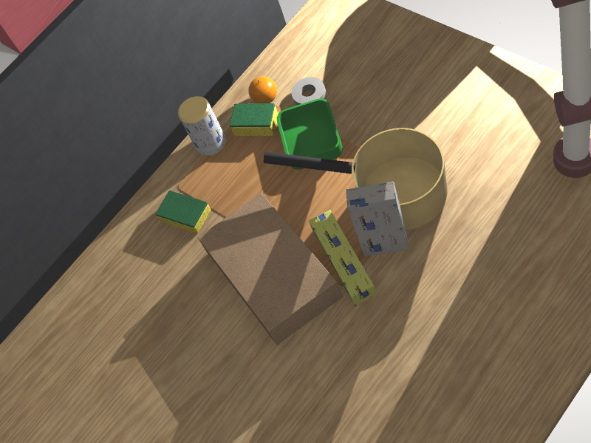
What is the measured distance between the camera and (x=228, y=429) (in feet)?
5.418

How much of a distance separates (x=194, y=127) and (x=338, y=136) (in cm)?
28.6

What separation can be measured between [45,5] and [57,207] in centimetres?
166.1

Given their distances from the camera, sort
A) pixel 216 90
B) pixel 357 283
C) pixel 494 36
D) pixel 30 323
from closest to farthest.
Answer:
pixel 357 283 → pixel 30 323 → pixel 216 90 → pixel 494 36

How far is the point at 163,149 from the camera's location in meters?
2.335

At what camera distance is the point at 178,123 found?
7.657 feet

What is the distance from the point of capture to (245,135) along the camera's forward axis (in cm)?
196.7

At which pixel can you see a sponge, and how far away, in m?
[183,211], 1.873 m

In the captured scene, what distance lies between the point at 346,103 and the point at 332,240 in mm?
348

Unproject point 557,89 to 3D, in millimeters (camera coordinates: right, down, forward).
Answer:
(513, -258, 1857)

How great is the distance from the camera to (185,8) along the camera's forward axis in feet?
7.091

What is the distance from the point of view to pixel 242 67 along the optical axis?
243.5 centimetres

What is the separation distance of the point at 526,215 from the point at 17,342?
99.9cm

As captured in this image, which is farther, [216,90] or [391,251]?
[216,90]

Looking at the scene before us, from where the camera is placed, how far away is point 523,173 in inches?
70.04

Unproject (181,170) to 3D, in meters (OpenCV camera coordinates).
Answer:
(-0.236, -0.105, 1.964)

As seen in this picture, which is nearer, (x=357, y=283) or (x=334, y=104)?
(x=357, y=283)

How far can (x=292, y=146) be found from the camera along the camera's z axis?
1.926 m
